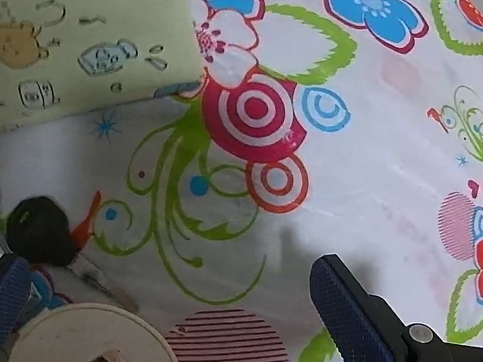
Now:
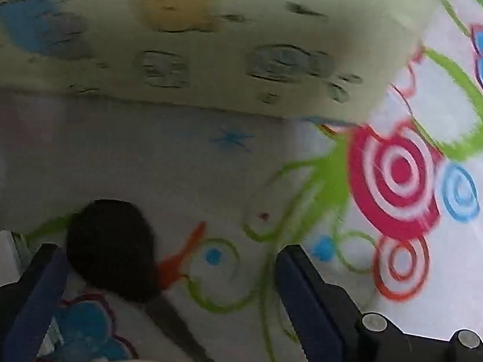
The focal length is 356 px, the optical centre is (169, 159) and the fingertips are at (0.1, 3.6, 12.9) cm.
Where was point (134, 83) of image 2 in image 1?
[28, 109]
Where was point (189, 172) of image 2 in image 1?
[81, 160]
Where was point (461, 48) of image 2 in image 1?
out of view
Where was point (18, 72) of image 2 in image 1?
out of view
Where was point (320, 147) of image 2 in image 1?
[176, 111]
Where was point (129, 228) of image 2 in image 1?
[46, 215]
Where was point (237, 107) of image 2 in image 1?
[100, 101]
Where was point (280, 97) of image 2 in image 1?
[123, 83]
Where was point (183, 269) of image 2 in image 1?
[90, 229]
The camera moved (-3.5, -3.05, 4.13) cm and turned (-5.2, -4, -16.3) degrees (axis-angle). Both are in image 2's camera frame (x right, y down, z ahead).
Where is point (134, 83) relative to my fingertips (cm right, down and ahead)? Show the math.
In image 1: (28, 109)
Lens distortion: too large to triangulate
Depth ≈ 11.9 cm
Right of the camera = (x - centre x) × depth / focal length = (134 - 169) × 11.9 / 356 = -1.2 cm
Down from the camera = (y - centre y) × depth / focal length = (83 - 159) × 11.9 / 356 = -2.5 cm
From the fingertips = (right, down, depth) - fingertips = (-1.2, -2.5, 11.9) - (0.1, 3.6, 12.9) = (-1.3, -6.1, -1.0) cm
Between the fingers? no
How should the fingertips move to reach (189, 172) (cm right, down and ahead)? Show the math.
In image 1: (81, 160)
Lens distortion: small
Corrected for the turn = (81, 160) rotated by (5.2, 4, 16.3) degrees = (114, 107)
Shift in x = 114 - 189 = -75 px
Pixels from centre = 114 - 169 = -55 px
Depth = (focal length × move right - pixels from centre × move ahead) / shift = (356 × (-3.5) - (-55) × 4.13) / (-75) = (-1246 - (-227.15)) / (-75) = -1018.85 / (-75) = 13.6 cm
Right of the camera = (x - centre x) × depth / focal length = (189 - 169) × 13.6 / 356 = 0.8 cm
Down from the camera = (y - centre y) × depth / focal length = (172 - 159) × 13.6 / 356 = 0.5 cm
From the fingertips = (right, down, depth) - fingertips = (0.8, 0.5, 13.6) - (0.1, 3.6, 12.9) = (0.7, -3.1, 0.7) cm
Between the fingers? no
